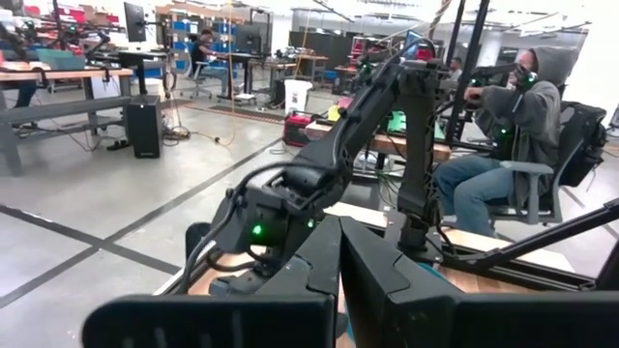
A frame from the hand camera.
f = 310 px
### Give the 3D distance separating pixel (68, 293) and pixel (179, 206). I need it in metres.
1.03 meters

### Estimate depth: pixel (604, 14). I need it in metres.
3.75 meters

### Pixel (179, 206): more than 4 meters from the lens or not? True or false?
False

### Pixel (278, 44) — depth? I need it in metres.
5.48 meters

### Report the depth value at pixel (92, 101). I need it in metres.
3.26 meters

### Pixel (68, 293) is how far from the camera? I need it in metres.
1.59 meters

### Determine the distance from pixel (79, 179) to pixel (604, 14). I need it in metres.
6.01 meters

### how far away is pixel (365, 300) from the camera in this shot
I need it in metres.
0.07 meters

